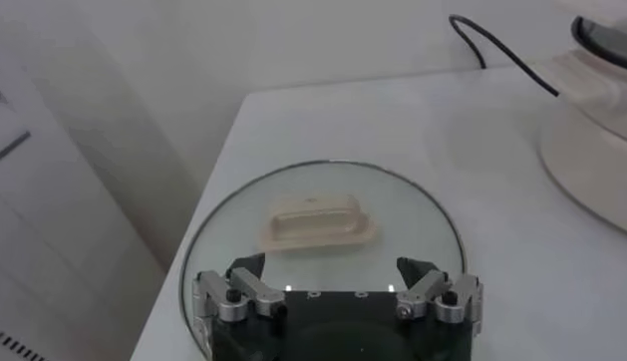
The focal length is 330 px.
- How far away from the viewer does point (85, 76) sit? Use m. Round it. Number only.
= 0.65
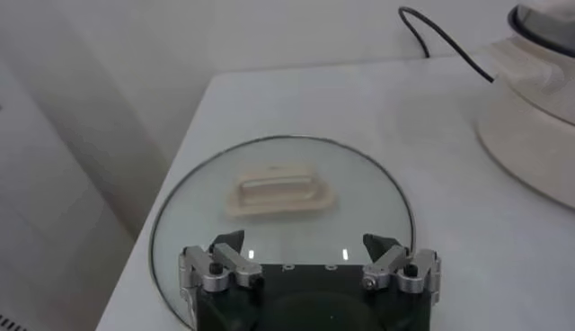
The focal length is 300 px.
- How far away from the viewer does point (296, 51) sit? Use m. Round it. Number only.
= 0.61
